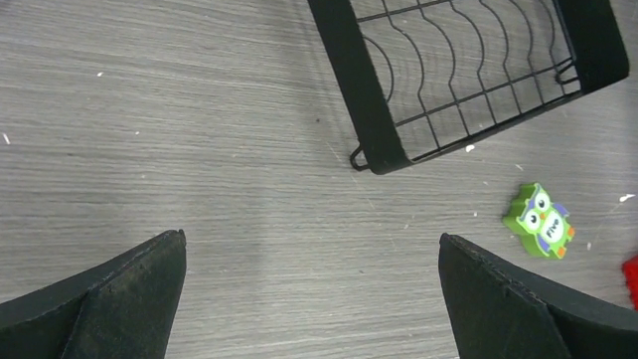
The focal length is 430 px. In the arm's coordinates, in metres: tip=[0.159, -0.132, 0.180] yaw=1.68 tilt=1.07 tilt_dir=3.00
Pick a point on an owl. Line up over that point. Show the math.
Owl: pixel (536, 217)
Going straight down, the gripper lands at: (215, 251)
Offset right in the picture ≈ 0.295 m
Offset up in the picture ≈ 0.031 m
Picture right, in the arm's axes = (cos(yaw), sin(yaw)) = (cos(1.68), sin(1.68)) = (-0.109, 0.994)
Picture up, in the arm's axes = (-sin(yaw), cos(yaw)) = (-0.994, -0.109)
Move = offset right * picture right + offset up * picture up = 0.295 * (-0.109, 0.994) + 0.031 * (-0.994, -0.109) = (-0.063, 0.290) m
Target = tip + move = (0.159, -0.132) + (-0.063, 0.290) = (0.096, 0.158) m
Length of the move = sqrt((-0.063)^2 + 0.290^2) = 0.297 m
Lined up before the move (within 0.02 m)? 0.297 >= 0.02, so no
